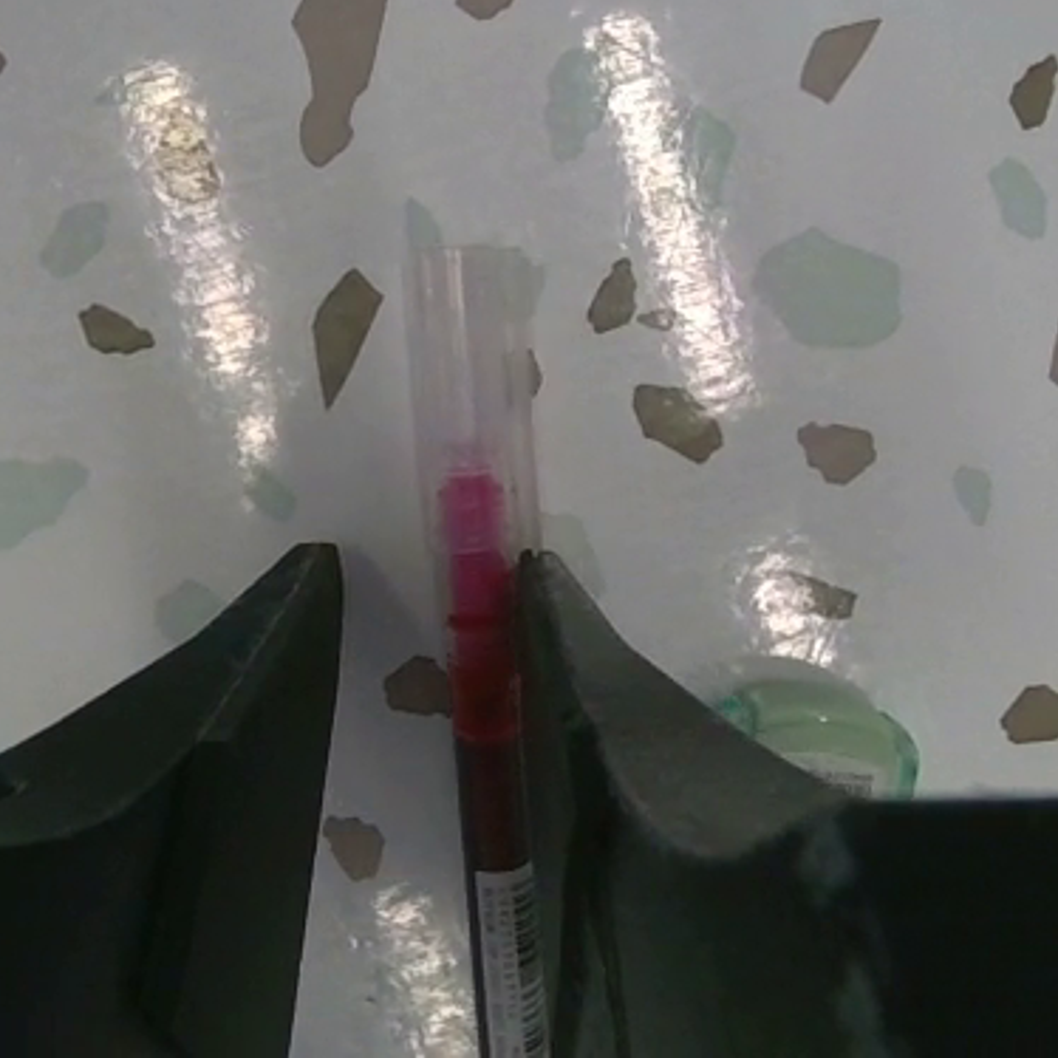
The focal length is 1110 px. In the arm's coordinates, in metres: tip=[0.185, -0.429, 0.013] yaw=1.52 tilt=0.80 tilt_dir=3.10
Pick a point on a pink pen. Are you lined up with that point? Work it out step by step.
Pink pen: at (476, 550)
Where the gripper would land, going straight down: (428, 565)
Gap right in the picture ≈ 0.007 m
Gap up in the picture ≈ 0.002 m
Picture right, in the arm's axes = (cos(yaw), sin(yaw)) = (cos(1.52), sin(1.52)) = (0.051, 0.999)
Picture up, in the arm's axes = (-sin(yaw), cos(yaw)) = (-0.999, 0.051)
Move = gap right × picture right + gap up × picture up = 0.007 × (0.051, 0.999) + 0.002 × (-0.999, 0.051) = (-0.002, 0.007) m
Target = tip + move = (0.185, -0.429) + (-0.002, 0.007) = (0.183, -0.422) m
Length of the move = √((-0.002)² + 0.007²) = 0.007 m
Lined up (within 0.02 m)? 0.007 < 0.02, so yes
